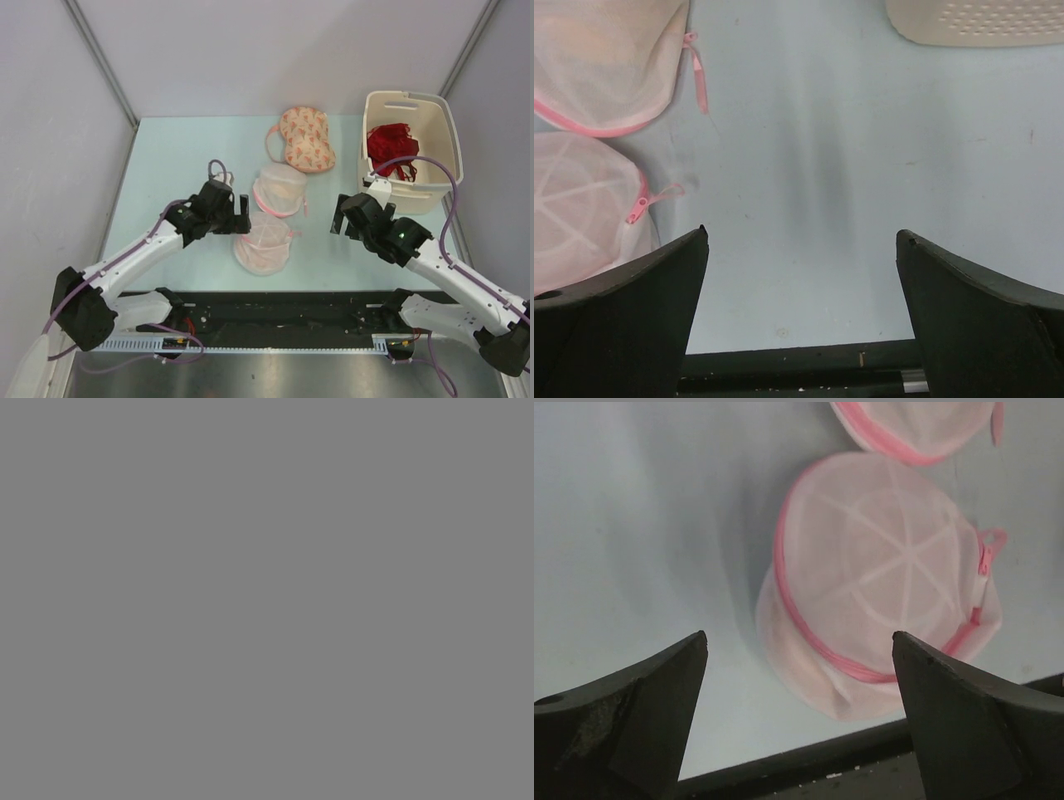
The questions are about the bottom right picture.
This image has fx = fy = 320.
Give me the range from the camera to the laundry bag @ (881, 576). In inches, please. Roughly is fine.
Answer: Around 8 inches
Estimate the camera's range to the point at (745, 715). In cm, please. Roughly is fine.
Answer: Around 28 centimeters
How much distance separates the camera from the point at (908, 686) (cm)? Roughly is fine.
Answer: Around 13 centimeters
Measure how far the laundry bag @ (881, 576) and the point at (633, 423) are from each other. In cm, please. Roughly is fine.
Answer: Around 19 centimeters
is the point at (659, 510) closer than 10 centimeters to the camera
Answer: Nope
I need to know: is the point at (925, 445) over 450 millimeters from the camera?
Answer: Nope
